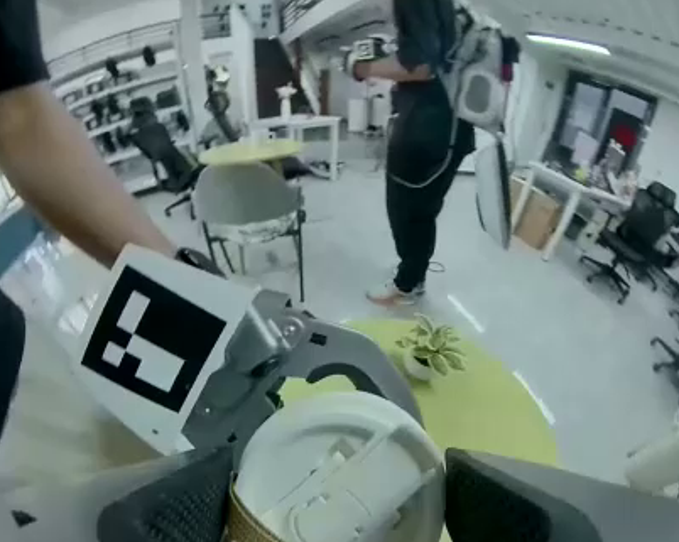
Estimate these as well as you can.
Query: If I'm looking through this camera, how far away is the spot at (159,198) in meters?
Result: Roughly 2.78 m from the viewpoint.
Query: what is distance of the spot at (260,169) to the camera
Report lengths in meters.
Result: Around 0.92 m.
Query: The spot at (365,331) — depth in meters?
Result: Roughly 0.41 m.
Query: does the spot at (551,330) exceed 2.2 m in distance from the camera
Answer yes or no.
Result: no
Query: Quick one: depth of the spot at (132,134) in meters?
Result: Looks like 1.68 m.
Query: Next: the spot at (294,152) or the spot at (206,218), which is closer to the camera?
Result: Should be the spot at (206,218).
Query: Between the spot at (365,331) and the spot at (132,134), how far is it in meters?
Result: About 2.47 m, straight-line.
